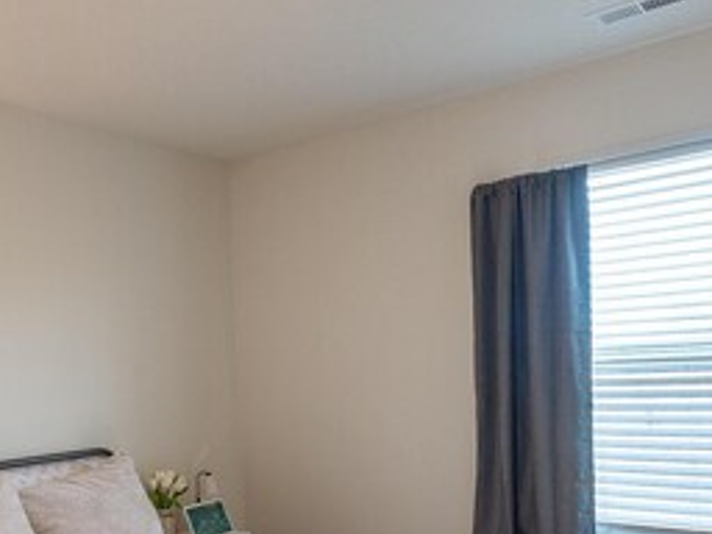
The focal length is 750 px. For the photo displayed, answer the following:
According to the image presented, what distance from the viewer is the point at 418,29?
2.79m

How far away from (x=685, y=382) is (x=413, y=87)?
157cm

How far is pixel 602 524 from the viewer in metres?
3.12

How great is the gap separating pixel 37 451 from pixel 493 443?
192 centimetres

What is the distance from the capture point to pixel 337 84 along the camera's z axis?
3230 millimetres

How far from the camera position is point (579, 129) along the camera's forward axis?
10.8 feet

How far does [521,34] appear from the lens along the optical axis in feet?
9.65

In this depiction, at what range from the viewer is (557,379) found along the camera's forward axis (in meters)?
3.12

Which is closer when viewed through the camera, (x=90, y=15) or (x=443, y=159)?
(x=90, y=15)

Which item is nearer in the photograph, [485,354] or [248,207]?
[485,354]

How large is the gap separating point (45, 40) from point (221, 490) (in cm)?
237

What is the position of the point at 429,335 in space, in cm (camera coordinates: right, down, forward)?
(31, 33, 353)

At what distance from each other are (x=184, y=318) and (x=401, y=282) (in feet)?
3.65

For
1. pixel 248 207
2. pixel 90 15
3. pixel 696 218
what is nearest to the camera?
pixel 90 15

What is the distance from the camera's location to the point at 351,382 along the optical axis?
3697 mm

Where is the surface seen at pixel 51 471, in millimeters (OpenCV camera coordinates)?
(-1233, 825, 2798)

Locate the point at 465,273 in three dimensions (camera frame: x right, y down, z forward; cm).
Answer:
(45, 5, 347)

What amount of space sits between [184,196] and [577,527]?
240 cm

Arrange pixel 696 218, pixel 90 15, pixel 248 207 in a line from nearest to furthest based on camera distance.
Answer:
1. pixel 90 15
2. pixel 696 218
3. pixel 248 207

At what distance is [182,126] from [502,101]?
142 centimetres

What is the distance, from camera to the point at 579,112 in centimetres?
330

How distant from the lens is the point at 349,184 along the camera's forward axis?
150 inches

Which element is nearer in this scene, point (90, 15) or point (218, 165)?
point (90, 15)
